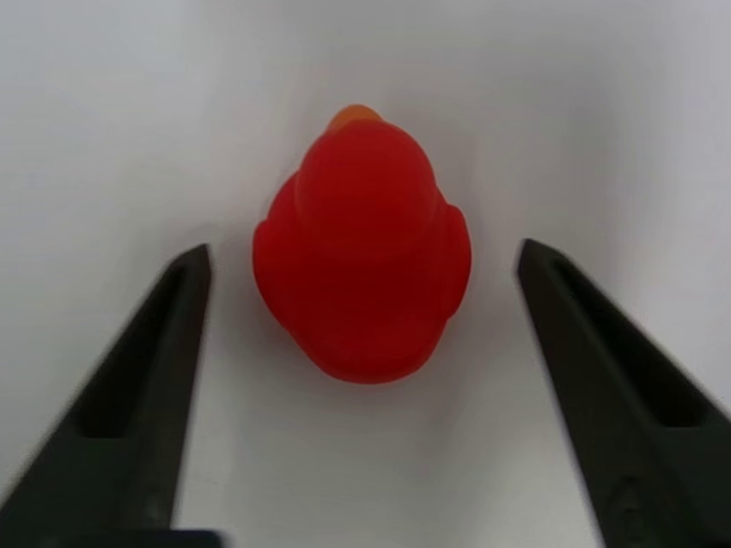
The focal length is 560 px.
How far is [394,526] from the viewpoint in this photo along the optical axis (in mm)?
132

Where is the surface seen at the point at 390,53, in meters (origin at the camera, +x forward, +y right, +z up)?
(0.152, 0.007, 0.060)

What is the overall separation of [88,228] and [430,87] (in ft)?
0.318

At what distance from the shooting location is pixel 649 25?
162mm

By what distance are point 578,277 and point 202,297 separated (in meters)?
0.074

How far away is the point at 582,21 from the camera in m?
0.160

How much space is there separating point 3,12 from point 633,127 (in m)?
0.173

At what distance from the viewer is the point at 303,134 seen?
14.6 centimetres

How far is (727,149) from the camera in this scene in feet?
0.518

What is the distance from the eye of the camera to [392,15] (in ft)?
0.505

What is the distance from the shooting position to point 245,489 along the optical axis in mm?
130

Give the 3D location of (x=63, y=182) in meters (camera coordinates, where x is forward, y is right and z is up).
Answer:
(0.137, -0.078, 0.023)

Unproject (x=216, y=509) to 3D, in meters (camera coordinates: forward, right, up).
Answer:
(0.128, -0.036, -0.056)

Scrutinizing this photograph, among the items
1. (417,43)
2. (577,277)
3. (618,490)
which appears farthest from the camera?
(417,43)

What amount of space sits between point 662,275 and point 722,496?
3.55 inches

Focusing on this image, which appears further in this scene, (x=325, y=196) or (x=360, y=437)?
(x=360, y=437)

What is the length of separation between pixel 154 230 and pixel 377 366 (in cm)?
6.7

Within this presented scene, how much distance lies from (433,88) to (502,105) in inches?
0.76

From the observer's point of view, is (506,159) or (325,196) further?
(506,159)

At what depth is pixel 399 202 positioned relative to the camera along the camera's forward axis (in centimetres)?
10.3

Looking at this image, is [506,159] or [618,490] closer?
[618,490]

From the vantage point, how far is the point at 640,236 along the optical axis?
15.1cm

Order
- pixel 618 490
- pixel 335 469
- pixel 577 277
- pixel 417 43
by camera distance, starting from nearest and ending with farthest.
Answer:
pixel 618 490, pixel 577 277, pixel 335 469, pixel 417 43
